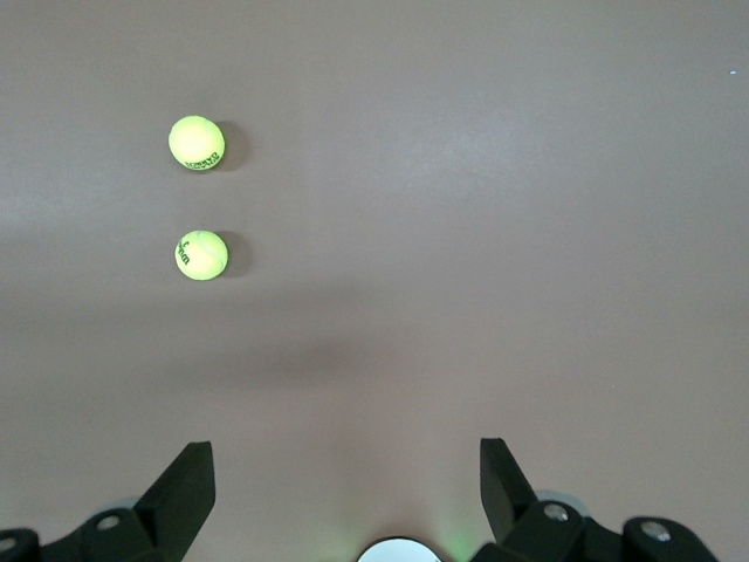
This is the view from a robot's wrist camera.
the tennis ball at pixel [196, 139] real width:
6.7 cm
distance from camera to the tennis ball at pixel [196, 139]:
56.6 cm
